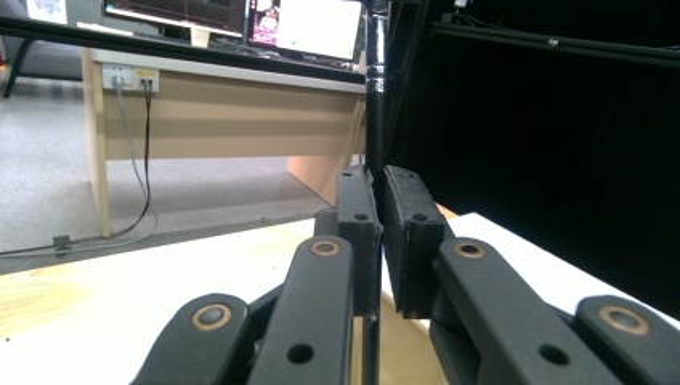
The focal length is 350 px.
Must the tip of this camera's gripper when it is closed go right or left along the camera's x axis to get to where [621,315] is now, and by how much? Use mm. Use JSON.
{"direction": "right", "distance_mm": 37}

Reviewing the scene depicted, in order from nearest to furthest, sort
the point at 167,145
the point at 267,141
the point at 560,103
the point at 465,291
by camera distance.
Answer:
1. the point at 465,291
2. the point at 560,103
3. the point at 167,145
4. the point at 267,141

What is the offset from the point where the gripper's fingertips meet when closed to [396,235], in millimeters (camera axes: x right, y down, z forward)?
(4, 9, -25)

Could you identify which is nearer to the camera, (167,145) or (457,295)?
(457,295)

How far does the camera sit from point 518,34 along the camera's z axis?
1121 millimetres

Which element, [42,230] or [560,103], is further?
[42,230]

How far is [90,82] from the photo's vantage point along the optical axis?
125.0 centimetres

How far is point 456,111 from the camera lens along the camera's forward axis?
1410 mm

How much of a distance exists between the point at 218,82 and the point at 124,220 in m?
0.765

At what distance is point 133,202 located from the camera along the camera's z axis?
5.608ft

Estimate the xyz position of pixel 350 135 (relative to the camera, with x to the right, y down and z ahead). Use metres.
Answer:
(0.059, -0.330, 2.015)

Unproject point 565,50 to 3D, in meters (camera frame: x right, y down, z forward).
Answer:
(0.665, -0.420, 1.020)

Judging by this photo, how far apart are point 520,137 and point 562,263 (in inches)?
32.34

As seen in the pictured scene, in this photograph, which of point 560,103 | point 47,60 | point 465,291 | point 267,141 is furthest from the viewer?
point 47,60

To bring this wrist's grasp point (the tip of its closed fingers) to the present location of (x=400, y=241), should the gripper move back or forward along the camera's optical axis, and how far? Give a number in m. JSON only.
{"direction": "back", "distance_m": 0.028}

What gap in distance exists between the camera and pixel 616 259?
1.000m

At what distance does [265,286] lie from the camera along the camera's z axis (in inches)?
13.03

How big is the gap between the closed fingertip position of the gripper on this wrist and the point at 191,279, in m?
0.289

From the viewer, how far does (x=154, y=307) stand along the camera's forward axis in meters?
0.280

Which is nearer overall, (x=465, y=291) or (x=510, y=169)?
(x=465, y=291)

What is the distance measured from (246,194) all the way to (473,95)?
4.401ft

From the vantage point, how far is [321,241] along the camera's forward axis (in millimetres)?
77

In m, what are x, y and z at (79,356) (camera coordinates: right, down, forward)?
(-0.173, 0.109, 0.230)

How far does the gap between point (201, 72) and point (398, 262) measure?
1458mm

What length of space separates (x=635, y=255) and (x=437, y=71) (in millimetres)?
904

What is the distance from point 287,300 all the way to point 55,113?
11.347 feet

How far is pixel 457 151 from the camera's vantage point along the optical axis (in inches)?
55.82
